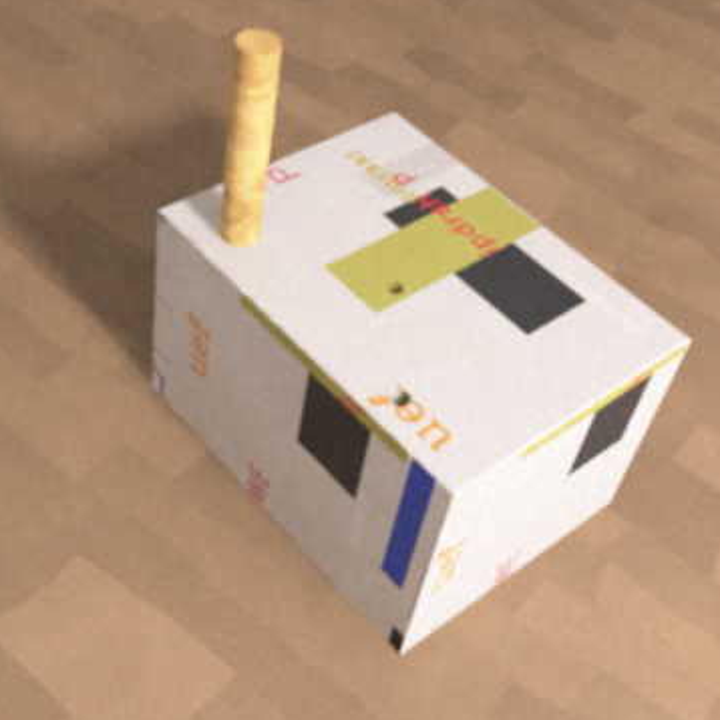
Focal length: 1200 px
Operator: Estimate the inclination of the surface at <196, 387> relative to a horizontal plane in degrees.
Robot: approx. 90 degrees
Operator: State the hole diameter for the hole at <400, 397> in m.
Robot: approx. 0.005 meters
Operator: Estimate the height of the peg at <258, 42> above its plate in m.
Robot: approx. 0.053 meters
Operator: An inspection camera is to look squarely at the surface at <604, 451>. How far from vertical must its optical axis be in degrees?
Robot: approx. 90 degrees
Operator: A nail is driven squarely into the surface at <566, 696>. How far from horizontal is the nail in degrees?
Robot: approx. 90 degrees
